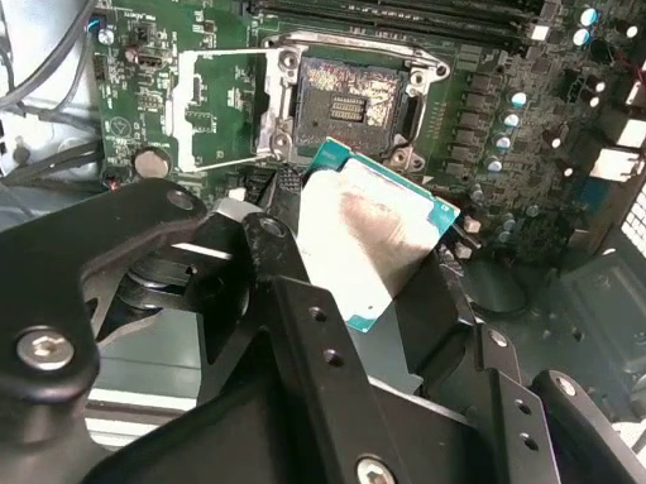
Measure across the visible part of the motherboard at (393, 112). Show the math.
True span: about 30.1 cm
Edges: (101, 112), (644, 112)
Apparent span = 644 - 101 = 543 px
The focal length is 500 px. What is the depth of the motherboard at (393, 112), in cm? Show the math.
Depth = focal length * true span / apparent span = 500 * 30.1 / 543 = 27.7 cm
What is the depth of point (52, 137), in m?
0.318
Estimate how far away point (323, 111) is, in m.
0.284
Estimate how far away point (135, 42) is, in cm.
26.7
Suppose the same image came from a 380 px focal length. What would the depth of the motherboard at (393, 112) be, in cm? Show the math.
Depth = focal length * true span / apparent span = 380 * 30.1 / 543 = 21.1 cm
